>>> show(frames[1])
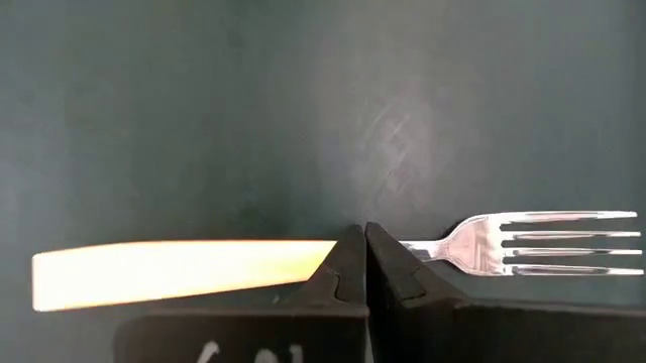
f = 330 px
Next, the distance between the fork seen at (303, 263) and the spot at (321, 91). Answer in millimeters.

Roughly 67 millimetres.

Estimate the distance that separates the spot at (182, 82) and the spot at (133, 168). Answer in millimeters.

Straight line: 39 millimetres.

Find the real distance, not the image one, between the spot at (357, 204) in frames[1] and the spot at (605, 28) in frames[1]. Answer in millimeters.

About 135 millimetres.

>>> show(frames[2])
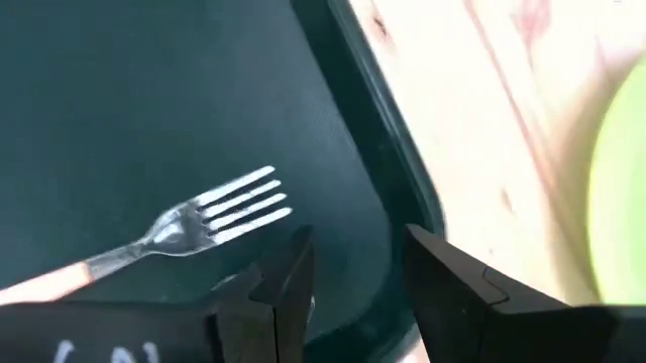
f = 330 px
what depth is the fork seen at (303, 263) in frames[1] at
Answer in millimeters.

Roughly 120 millimetres from the viewpoint.

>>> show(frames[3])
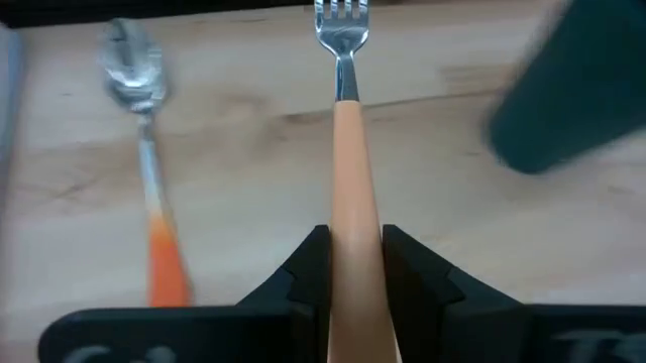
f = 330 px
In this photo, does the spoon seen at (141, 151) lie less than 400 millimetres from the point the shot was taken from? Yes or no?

Yes.

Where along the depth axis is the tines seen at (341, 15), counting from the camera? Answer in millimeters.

The camera is 149 millimetres from the tines seen at (341, 15).

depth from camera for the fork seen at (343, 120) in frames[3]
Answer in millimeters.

Approximately 128 millimetres.

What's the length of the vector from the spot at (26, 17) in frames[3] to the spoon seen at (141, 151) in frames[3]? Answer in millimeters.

Estimated: 134 millimetres.

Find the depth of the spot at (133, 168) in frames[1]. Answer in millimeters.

It's 125 millimetres away.

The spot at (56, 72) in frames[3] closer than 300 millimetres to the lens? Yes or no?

Yes.

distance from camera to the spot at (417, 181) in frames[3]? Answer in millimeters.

The spot at (417, 181) in frames[3] sits about 197 millimetres away.

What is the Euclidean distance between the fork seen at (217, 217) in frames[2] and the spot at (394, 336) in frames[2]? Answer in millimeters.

I'd say 100 millimetres.

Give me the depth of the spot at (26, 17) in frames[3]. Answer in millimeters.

About 218 millimetres.

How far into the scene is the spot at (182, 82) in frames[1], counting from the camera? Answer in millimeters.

It's 129 millimetres away.

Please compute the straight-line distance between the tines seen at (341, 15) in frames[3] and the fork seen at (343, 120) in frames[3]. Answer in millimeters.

Just about 57 millimetres.

